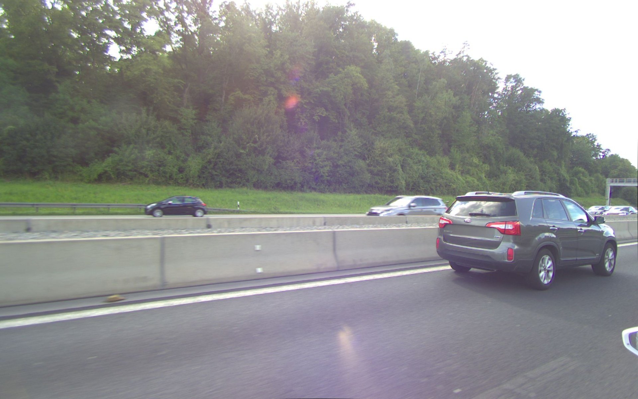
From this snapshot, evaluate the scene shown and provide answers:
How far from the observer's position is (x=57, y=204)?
22.5m

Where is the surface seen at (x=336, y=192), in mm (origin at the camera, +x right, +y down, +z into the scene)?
(2111, -1275, 46534)

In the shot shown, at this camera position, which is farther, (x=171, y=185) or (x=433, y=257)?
(x=171, y=185)

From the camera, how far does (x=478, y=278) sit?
4970mm

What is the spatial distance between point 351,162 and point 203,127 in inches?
897

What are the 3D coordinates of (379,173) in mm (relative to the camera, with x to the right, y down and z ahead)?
(9959, -4578, 55601)

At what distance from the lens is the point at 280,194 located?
38.9m

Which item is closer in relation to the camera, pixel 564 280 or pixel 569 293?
pixel 569 293

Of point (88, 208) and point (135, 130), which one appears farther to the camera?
point (135, 130)

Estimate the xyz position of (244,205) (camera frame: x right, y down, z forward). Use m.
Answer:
(-6.93, 0.32, 29.51)

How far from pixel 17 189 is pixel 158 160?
1392cm

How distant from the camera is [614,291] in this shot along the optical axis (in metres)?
5.79

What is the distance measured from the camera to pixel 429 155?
64.1 meters

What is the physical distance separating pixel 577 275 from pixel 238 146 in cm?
4128

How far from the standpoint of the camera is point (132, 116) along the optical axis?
126 ft

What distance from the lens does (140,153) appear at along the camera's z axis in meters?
38.4

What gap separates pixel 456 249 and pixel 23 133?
40.9 meters

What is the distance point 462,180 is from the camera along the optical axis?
6898 cm

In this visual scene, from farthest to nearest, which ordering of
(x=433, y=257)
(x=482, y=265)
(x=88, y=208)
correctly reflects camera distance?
(x=88, y=208) > (x=482, y=265) > (x=433, y=257)

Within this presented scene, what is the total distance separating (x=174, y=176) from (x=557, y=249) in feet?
132

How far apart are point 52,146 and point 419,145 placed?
64.8 metres

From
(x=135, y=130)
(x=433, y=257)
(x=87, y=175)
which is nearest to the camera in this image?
(x=433, y=257)

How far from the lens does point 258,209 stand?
29797mm
